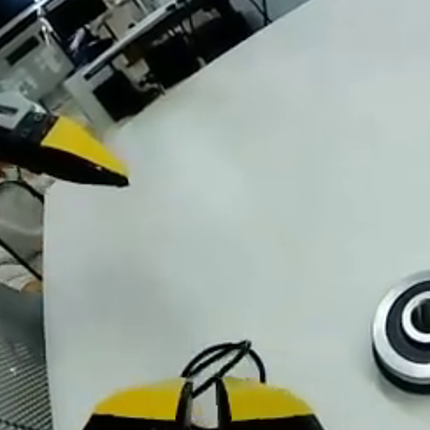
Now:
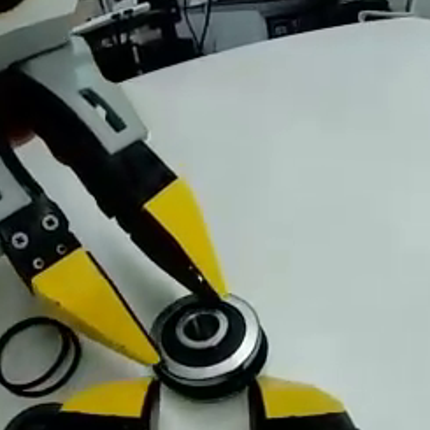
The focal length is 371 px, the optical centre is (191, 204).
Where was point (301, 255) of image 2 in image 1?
out of view
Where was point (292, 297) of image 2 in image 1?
out of view
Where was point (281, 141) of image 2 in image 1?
[404, 91]
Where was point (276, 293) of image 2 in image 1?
out of view
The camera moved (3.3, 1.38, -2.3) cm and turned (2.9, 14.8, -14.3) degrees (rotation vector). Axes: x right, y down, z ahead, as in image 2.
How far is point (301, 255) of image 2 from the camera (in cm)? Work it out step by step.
Match in image 1: out of view, so can't triangulate
Depth by eye ≈ 17.7 cm
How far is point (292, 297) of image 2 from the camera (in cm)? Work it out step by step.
Match in image 1: out of view, so can't triangulate
Depth by eye ≈ 15.6 cm
